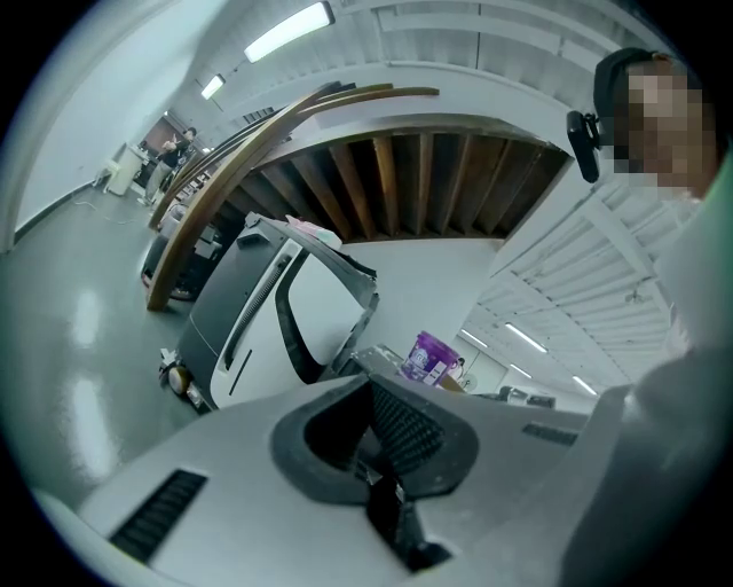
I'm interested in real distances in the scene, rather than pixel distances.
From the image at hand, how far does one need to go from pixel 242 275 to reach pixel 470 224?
6.320 feet

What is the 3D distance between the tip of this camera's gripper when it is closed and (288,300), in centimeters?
55.4

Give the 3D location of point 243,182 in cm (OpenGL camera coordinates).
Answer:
(-96.7, 83.5, -103.9)

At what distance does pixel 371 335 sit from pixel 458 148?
1.741m

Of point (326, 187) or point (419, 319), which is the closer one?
point (326, 187)

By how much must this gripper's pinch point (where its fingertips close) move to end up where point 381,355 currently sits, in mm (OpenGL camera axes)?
(44, -191, -503)

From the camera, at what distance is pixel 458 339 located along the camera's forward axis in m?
5.498

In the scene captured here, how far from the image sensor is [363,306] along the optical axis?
0.730 metres

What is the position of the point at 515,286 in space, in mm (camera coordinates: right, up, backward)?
(2281, 62, -2175)

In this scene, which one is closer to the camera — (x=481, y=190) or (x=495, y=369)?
(x=481, y=190)

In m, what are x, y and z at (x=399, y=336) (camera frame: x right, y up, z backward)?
(0.322, -0.478, -1.721)

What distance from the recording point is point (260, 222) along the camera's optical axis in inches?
24.87

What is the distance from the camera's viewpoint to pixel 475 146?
2.740 ft

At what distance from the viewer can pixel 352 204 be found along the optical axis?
1.422m

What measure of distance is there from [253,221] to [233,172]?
68.6 cm

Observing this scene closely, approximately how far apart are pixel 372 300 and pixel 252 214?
1028 millimetres

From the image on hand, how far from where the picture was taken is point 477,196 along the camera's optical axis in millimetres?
1212

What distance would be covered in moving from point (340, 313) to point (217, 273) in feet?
1.906

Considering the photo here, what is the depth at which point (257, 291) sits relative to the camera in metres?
0.575

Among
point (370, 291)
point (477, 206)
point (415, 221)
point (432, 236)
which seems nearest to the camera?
point (370, 291)

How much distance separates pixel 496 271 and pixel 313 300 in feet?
8.250

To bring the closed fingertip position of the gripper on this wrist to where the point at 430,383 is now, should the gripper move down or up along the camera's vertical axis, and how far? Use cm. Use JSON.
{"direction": "down", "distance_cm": 24.5}

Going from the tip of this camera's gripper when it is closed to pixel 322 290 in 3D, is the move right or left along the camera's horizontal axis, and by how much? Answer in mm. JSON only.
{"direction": "left", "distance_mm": 169}

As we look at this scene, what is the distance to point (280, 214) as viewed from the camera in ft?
4.933

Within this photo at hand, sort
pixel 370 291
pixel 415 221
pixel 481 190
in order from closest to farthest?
pixel 370 291 → pixel 481 190 → pixel 415 221

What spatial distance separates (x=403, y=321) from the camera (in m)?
1.742

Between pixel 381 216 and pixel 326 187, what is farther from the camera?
pixel 381 216
